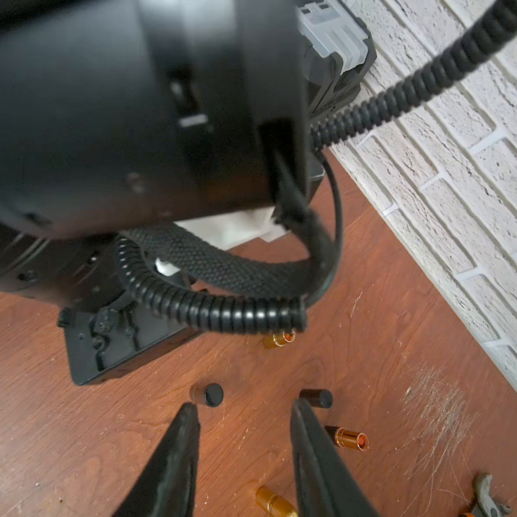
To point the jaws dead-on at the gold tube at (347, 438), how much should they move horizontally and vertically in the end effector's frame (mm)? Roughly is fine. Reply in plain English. Approximately 112 mm right and 245 mm down.
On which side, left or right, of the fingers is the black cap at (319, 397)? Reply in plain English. Right, that's it.
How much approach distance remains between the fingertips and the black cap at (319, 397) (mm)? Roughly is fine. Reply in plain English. 180 mm in the pointing direction.
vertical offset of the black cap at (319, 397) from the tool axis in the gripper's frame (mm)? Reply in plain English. You'd move 211 mm down.
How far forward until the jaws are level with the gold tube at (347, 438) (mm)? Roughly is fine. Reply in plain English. 154 mm more.
